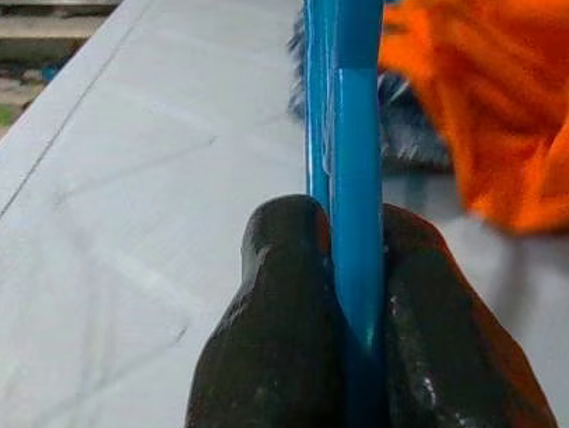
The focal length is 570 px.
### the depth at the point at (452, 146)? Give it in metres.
About 0.245 m from the camera.

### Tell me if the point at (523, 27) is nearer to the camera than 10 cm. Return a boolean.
false

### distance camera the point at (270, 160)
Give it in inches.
Estimated at 12.0 in.

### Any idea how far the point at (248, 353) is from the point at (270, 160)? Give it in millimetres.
I get 247 mm.

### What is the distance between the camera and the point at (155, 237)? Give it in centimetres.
Roughly 24.6 cm from the viewpoint.

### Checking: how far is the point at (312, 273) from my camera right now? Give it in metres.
About 0.072 m.

